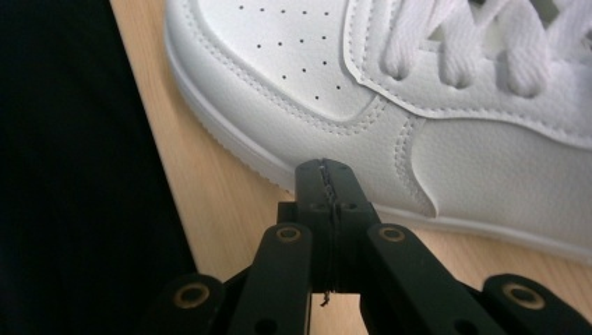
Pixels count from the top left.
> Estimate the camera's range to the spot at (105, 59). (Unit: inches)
8.6 inches
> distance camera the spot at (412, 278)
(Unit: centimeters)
5.6 centimeters
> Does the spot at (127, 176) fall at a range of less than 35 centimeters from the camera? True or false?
true
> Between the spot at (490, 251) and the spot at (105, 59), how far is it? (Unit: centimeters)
27.1 centimeters
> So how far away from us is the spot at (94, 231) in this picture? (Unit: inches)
7.7 inches
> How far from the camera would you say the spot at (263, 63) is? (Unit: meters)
0.116 meters
